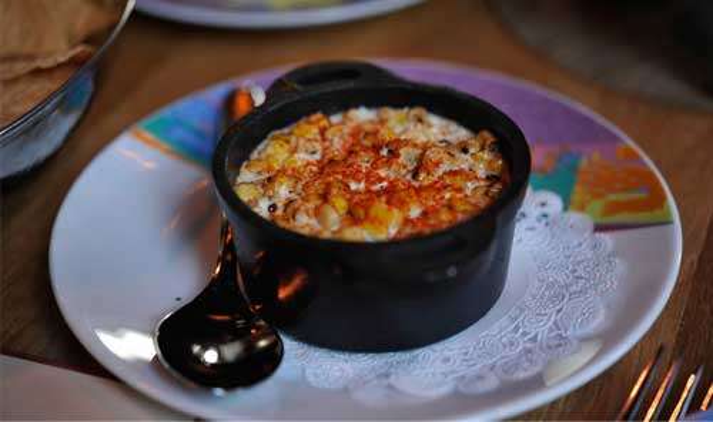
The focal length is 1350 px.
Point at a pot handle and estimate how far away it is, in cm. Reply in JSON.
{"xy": [328, 77], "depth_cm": 53.5}
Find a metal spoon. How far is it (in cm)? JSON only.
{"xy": [220, 317], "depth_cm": 45.1}
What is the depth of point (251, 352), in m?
0.438
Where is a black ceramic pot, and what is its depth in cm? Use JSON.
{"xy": [370, 270], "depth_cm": 42.1}
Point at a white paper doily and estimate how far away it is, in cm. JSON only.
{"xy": [504, 342], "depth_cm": 44.6}
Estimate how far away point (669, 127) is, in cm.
56.6
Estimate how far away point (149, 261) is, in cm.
49.2
